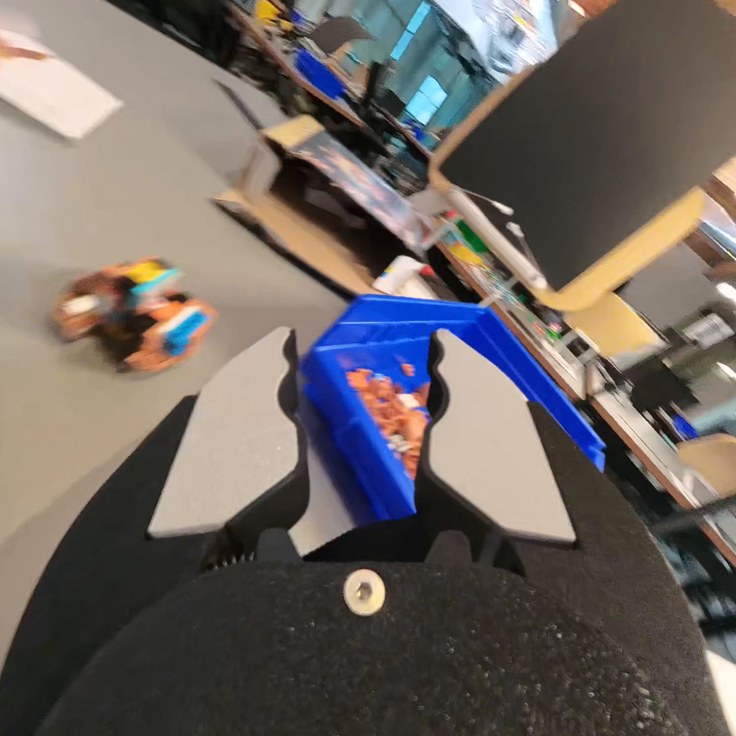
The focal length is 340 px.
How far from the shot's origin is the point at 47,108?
285mm

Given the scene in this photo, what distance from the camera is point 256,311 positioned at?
0.32 metres

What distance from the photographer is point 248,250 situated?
36.5cm

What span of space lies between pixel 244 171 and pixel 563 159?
0.46m

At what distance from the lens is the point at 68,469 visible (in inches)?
6.42

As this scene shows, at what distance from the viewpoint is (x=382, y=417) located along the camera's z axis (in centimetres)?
32.4

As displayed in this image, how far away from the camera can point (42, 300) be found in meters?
0.20

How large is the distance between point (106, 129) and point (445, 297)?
3341 millimetres

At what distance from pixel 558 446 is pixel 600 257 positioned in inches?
20.85

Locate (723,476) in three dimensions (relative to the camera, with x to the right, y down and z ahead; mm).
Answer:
(1490, 447, 1476)

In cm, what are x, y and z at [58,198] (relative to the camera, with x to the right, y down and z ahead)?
(-23.1, -12.8, 24.8)

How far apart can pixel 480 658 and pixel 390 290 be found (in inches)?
19.13

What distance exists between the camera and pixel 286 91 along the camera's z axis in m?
3.60

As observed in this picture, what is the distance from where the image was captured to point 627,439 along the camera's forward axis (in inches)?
57.98

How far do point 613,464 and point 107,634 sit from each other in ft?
6.37

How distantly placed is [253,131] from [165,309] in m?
0.56

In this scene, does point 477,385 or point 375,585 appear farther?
point 477,385

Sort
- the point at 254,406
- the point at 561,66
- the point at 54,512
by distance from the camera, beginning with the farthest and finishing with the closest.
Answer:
the point at 561,66
the point at 54,512
the point at 254,406

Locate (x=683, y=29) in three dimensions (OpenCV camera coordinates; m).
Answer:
(0.449, -0.484, 0.471)

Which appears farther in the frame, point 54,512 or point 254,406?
point 54,512

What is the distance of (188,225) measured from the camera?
1.064ft

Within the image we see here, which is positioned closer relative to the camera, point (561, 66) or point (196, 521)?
point (196, 521)

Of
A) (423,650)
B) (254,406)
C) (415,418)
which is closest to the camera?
(423,650)
